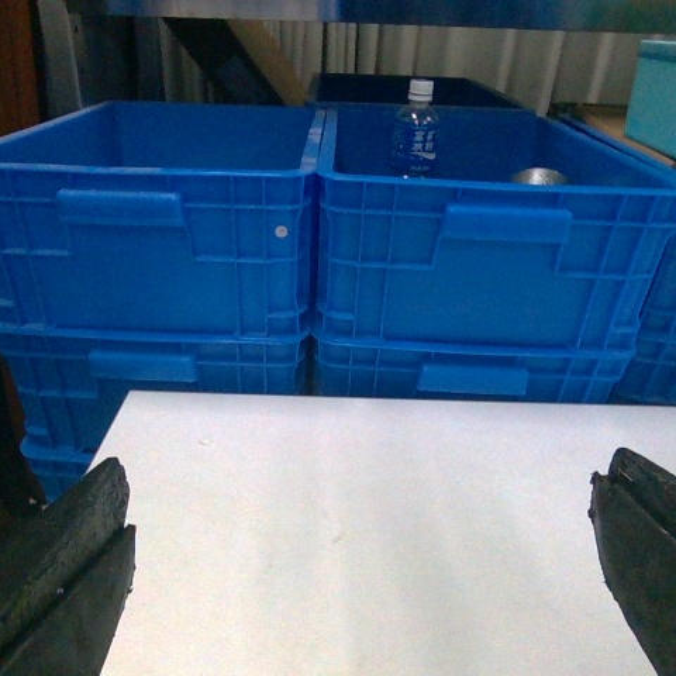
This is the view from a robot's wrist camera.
What is the distance between the camera and the crate @ (133, 217)? Use cm. Answer: 47.0 cm
left or right of the gripper, the crate @ (133, 217)? Answer: left
